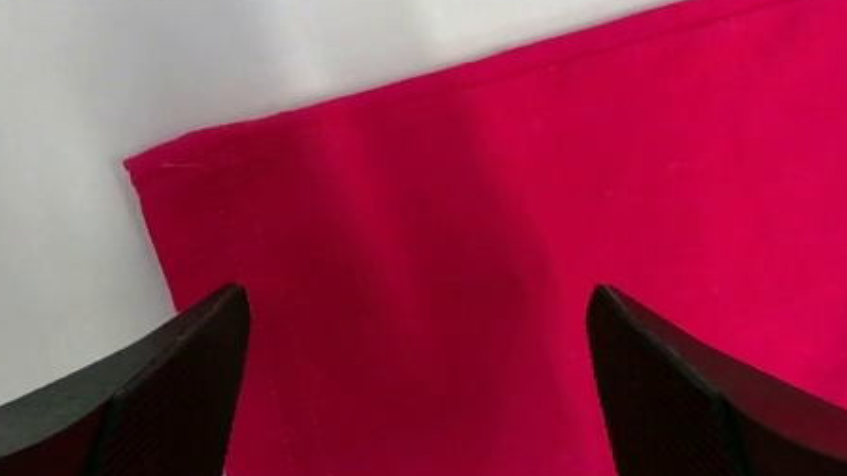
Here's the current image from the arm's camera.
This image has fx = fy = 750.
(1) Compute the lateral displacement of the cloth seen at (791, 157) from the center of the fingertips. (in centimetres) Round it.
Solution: Right: 9 centimetres
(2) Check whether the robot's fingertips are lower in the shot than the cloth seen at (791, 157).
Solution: Yes
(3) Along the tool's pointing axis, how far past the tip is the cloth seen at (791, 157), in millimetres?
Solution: 44 millimetres
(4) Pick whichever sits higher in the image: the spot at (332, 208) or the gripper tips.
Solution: The spot at (332, 208)
